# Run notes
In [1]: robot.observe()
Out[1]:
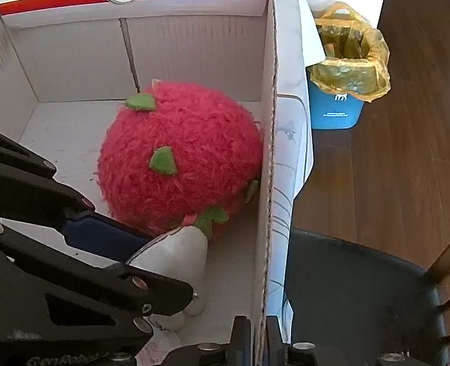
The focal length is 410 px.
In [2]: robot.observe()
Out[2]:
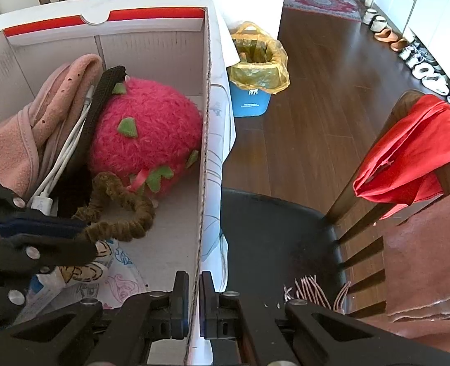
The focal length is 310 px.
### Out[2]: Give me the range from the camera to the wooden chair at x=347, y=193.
547 mm

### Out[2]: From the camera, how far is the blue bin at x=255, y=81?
1140 mm

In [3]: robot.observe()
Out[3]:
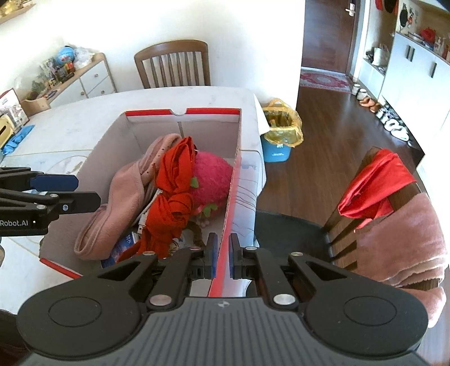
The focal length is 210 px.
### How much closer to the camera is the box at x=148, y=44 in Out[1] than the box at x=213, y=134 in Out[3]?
64 mm

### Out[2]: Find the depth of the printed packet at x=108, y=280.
202 mm

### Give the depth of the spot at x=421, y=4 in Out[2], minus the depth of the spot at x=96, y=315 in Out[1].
1471 mm

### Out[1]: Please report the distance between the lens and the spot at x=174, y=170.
198 mm

